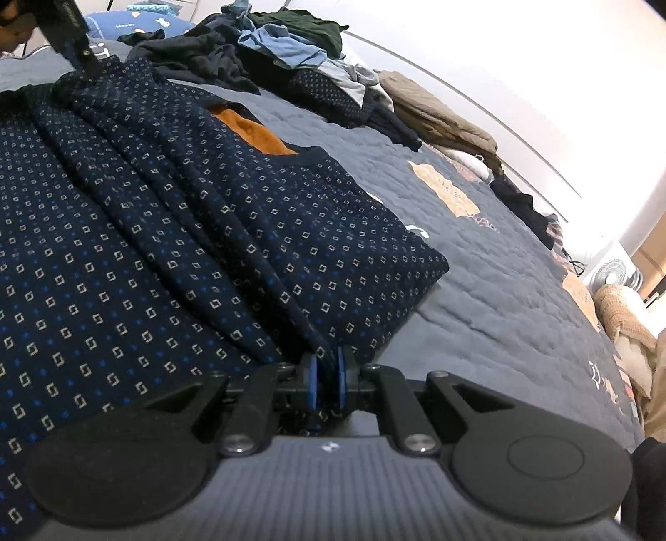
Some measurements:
**Question:** Is the bed cover @ column 499, row 300 farther from the camera than the sweater @ column 166, row 232, or is it the other way around? Tell me briefly.
**Answer:** the bed cover

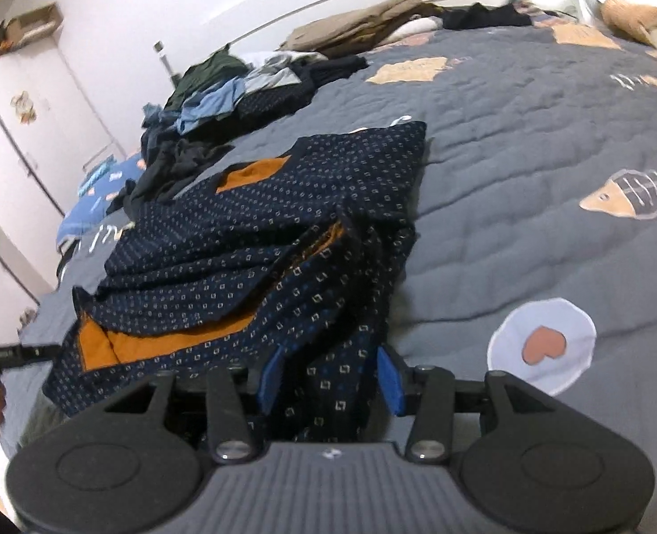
**Question:** Is the point at column 126, row 214 farther from the camera than the quilt @ column 535, row 154, or is it the other way around? Tell me briefly.
**Answer:** the point at column 126, row 214

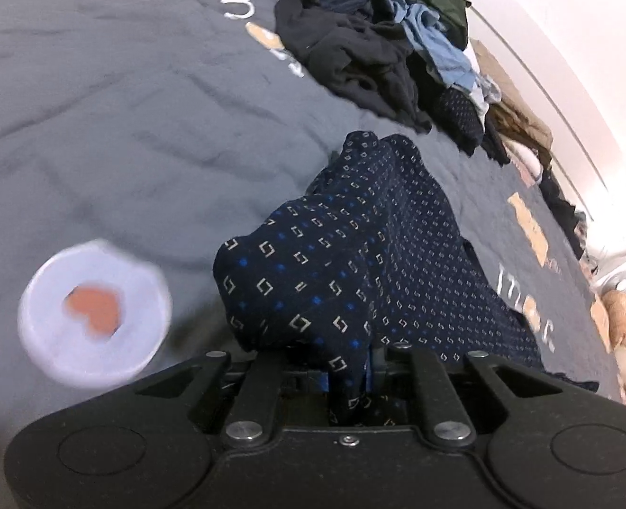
**Question:** Is the grey bed cover @ column 103, row 96 farther from the camera than the heart @ column 95, row 309, or is it the other way around? Tell me briefly.
**Answer:** the grey bed cover

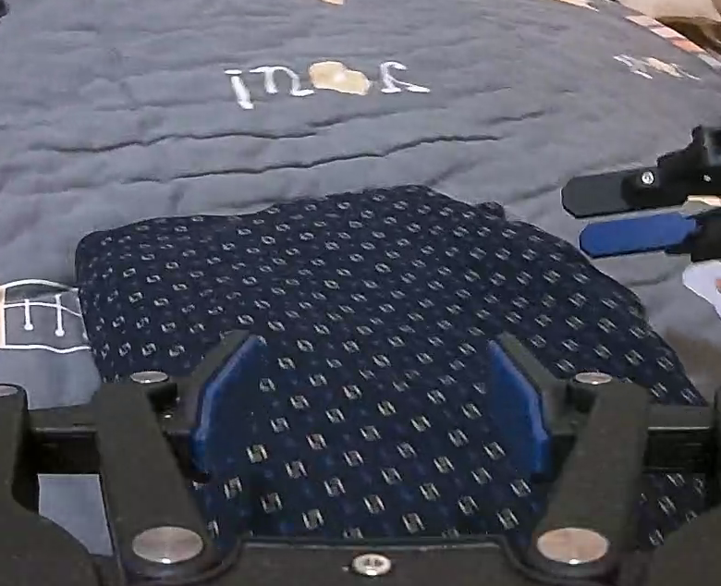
**Question:** Is the grey quilted bedspread @ column 77, row 125 farther from the camera than the folded garment @ column 354, row 300, or is it the other way around? Tell me briefly.
**Answer:** the grey quilted bedspread

